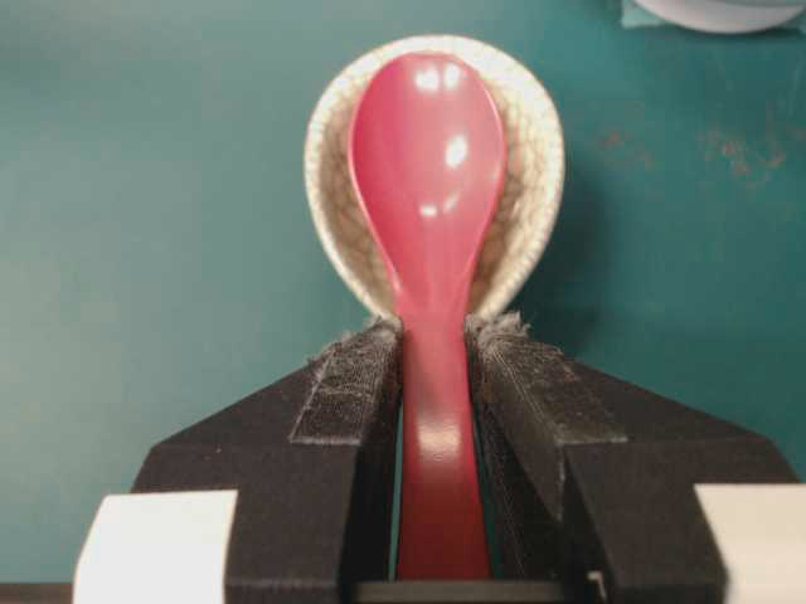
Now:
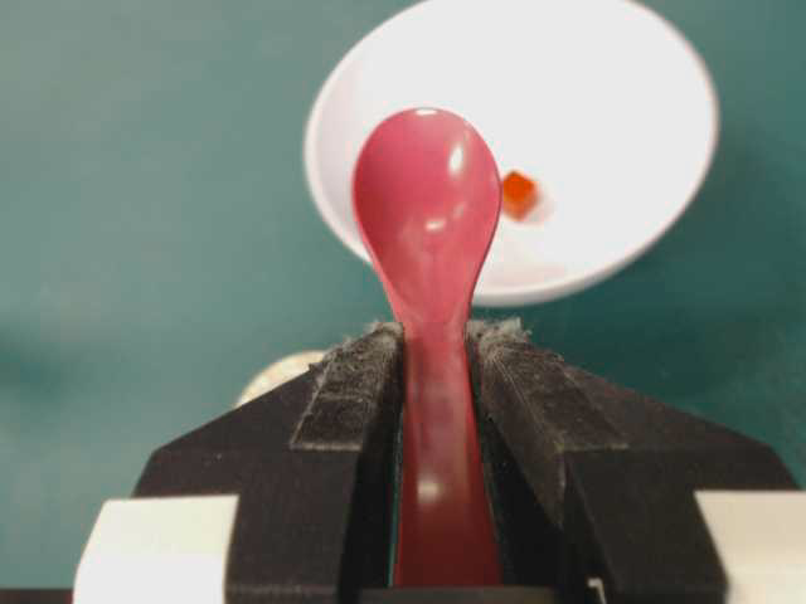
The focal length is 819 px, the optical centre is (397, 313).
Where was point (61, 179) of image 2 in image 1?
out of view
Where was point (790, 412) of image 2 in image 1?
out of view
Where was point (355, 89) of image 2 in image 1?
out of view
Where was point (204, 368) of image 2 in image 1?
[272, 79]
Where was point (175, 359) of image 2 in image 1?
[232, 64]
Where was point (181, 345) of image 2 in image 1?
[243, 50]
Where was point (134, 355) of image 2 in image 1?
[173, 53]
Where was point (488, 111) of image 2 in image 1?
out of view
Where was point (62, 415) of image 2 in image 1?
[58, 110]
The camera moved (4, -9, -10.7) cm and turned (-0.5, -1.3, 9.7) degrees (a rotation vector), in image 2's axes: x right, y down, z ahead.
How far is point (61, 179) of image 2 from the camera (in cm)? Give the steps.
Same point in image 1: out of view, so can't triangulate
Depth ≈ 42.4 cm
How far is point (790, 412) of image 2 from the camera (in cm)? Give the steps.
Same point in image 1: out of view, so can't triangulate
Depth ≈ 30.8 cm
